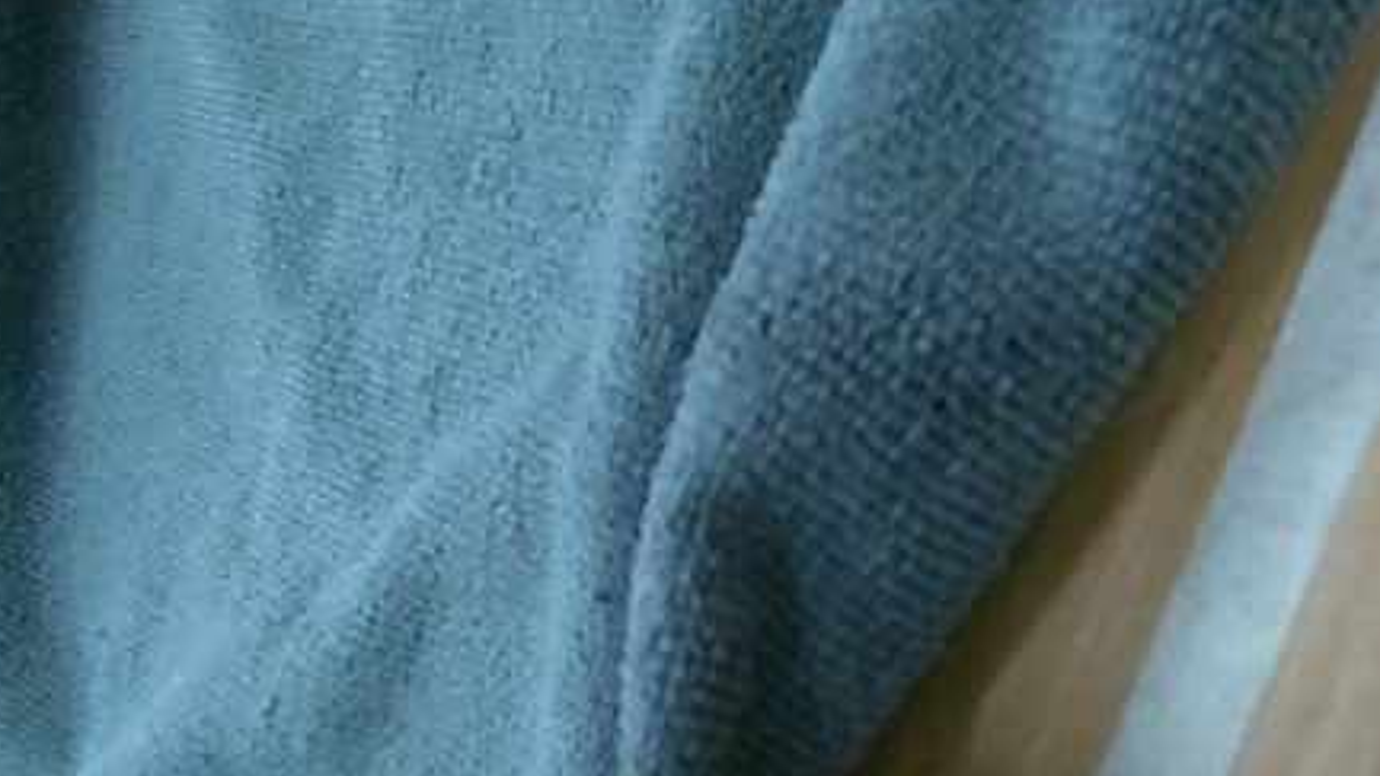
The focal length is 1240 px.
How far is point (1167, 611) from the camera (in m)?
0.121
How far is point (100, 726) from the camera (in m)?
0.220
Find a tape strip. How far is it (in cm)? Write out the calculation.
Position in the image: (1298, 493)
Edge pixels: (1248, 408), (1363, 456)
Size in the image = sqrt((1363 - 1248)^2 + (456 - 408)^2) = 125 px
True size ≈ 1.1 cm
Depth = focal length * true size / size in the image = 1240 * 1.1 / 125 = 10.9 cm
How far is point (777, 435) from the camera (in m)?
0.115
